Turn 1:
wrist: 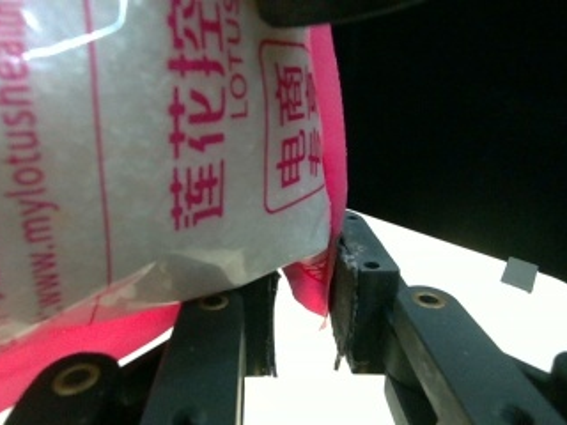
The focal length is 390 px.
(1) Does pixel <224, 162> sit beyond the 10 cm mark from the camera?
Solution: No
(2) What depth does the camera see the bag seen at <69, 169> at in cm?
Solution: Roughly 4.7 cm
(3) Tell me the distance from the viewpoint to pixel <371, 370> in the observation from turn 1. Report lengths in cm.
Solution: Roughly 8.3 cm
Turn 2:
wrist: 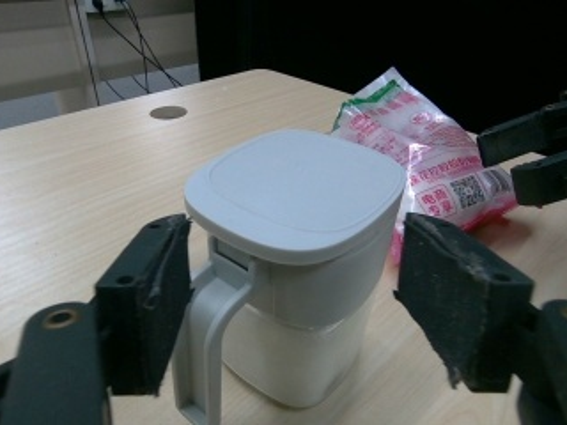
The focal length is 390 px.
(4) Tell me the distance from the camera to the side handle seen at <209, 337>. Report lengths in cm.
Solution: Roughly 12.9 cm
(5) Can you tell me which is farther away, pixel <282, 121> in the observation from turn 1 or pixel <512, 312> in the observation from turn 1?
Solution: Pixel <512, 312> in the observation from turn 1
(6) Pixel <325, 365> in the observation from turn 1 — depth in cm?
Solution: Roughly 19.9 cm
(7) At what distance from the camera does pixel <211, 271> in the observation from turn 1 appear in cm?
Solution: Roughly 6.9 cm
